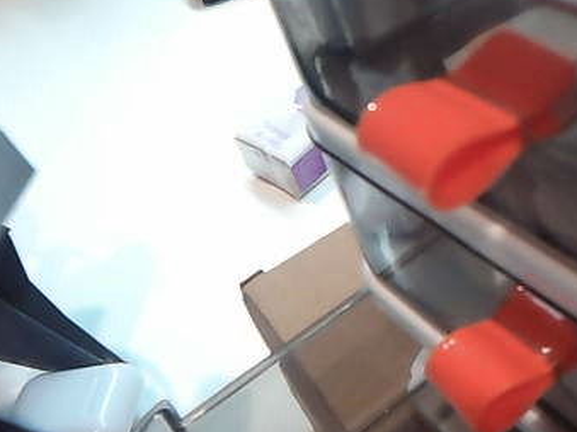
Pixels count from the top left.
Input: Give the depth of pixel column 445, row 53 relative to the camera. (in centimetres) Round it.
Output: ~10 cm
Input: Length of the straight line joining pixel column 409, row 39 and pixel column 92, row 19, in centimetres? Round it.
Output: ~68 cm
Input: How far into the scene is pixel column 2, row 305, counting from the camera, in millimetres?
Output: ~351 mm
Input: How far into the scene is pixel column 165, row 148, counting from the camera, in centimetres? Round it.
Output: ~54 cm
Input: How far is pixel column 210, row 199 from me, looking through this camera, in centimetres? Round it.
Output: ~48 cm
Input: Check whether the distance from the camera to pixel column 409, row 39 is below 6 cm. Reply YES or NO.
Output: NO
